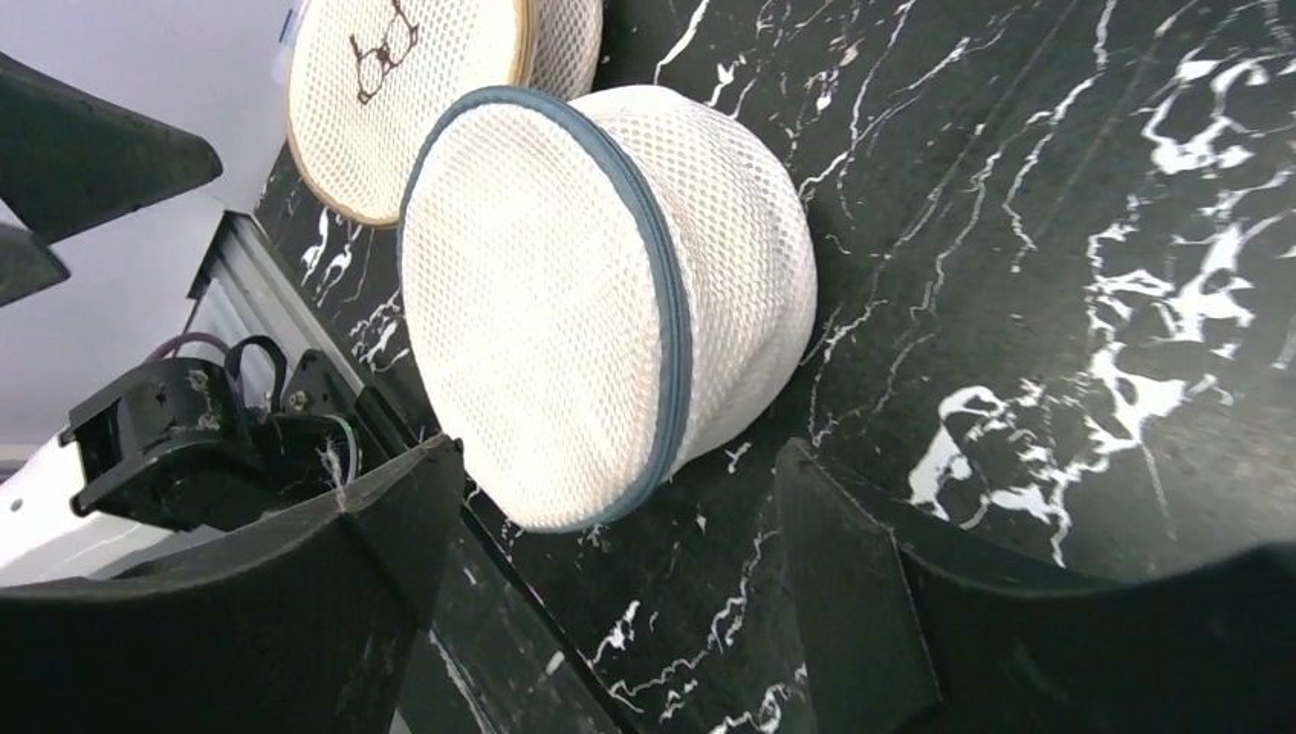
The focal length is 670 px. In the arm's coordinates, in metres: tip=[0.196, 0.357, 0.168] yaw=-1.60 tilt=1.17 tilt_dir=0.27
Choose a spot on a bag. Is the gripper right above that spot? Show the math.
Bag: pixel (605, 233)
Spot straight below the gripper: (838, 477)
Error right in the image ≈ -0.020 m
Error up in the image ≈ 0.065 m
Image right, in the arm's axes = (cos(yaw), sin(yaw)) = (cos(-1.60), sin(-1.60)) = (-0.029, -1.000)
Image up, in the arm's axes = (-sin(yaw), cos(yaw)) = (1.000, -0.029)
Move = error right × image right + error up × image up = -0.020 × (-0.029, -1.000) + 0.065 × (1.000, -0.029) = (0.066, 0.018) m
Goal = tip + move = (0.196, 0.357) + (0.066, 0.018) = (0.262, 0.375) m
Length of the move = √(0.066² + 0.018²) = 0.068 m
Lined up (within 0.02 m)? 0.068 ≥ 0.02, so no
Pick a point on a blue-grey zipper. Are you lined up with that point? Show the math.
Blue-grey zipper: pixel (587, 133)
Spot straight below the gripper: (838, 477)
Error right in the image ≈ -0.019 m
Error up in the image ≈ 0.092 m
Image right, in the arm's axes = (cos(yaw), sin(yaw)) = (cos(-1.60), sin(-1.60)) = (-0.029, -1.000)
Image up, in the arm's axes = (-sin(yaw), cos(yaw)) = (1.000, -0.029)
Move = error right × image right + error up × image up = -0.019 × (-0.029, -1.000) + 0.092 × (1.000, -0.029) = (0.093, 0.016) m
Goal = tip + move = (0.196, 0.357) + (0.093, 0.016) = (0.289, 0.373) m
Length of the move = √(0.093² + 0.016²) = 0.094 m
Lined up (within 0.02 m)? 0.094 ≥ 0.02, so no
